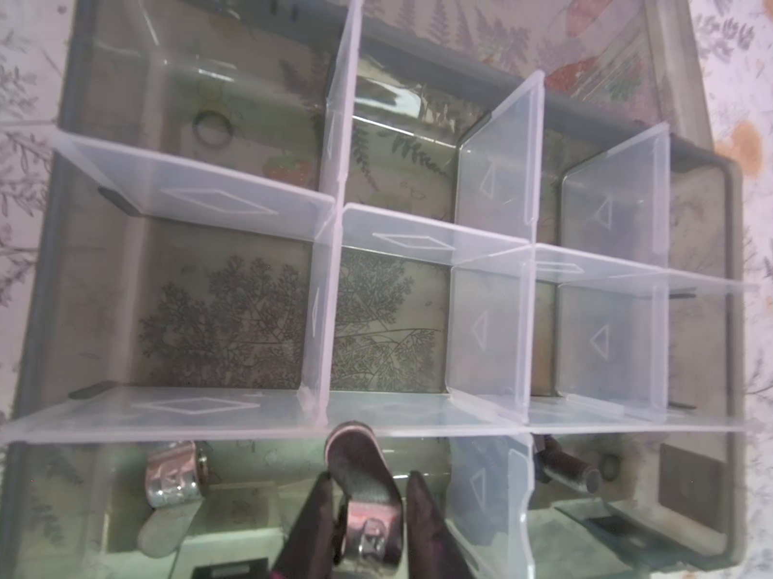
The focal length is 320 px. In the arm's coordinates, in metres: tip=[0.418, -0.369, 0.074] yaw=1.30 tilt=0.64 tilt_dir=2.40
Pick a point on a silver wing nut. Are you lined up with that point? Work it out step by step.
Silver wing nut: at (362, 501)
Spot straight below the gripper: (375, 483)
Offset right in the picture ≈ -0.006 m
Offset up in the picture ≈ 0.000 m
Picture right, in the arm's axes = (cos(yaw), sin(yaw)) = (cos(1.30), sin(1.30)) = (0.267, 0.964)
Picture up, in the arm's axes = (-sin(yaw), cos(yaw)) = (-0.964, 0.267)
Move = offset right × picture right + offset up × picture up = -0.006 × (0.267, 0.964) + 0.000 × (-0.964, 0.267) = (-0.002, -0.006) m
New position = tip + move = (0.418, -0.369) + (-0.002, -0.006) = (0.416, -0.375) m
Distance to move = √((-0.002)² + (-0.006)²) = 0.006 m
Lined up (within 0.02 m)? 0.006 < 0.02, so yes
